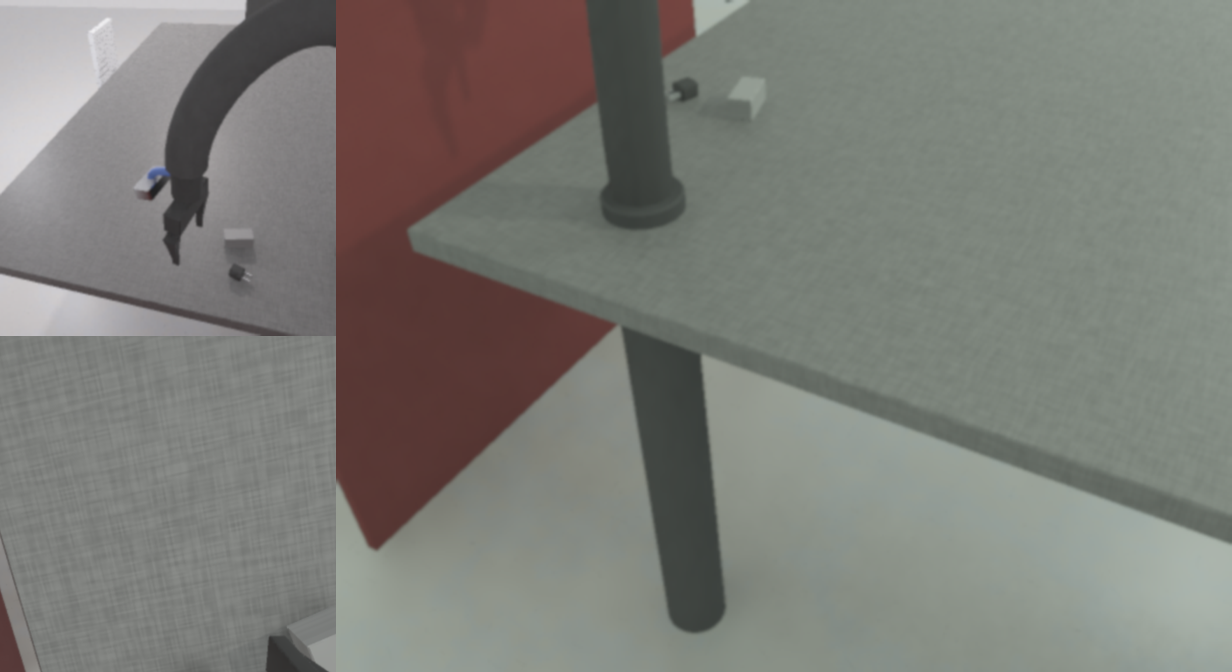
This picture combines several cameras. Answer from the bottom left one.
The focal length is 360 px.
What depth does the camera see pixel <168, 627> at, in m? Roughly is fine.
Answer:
I'd say 0.22 meters.
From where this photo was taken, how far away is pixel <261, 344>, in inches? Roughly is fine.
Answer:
8 inches or so.
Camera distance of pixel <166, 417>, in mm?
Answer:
Around 209 millimeters.
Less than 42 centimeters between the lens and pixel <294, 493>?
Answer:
Yes
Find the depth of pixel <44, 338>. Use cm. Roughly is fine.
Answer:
Around 20 centimeters.
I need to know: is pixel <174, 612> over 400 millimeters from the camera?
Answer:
No
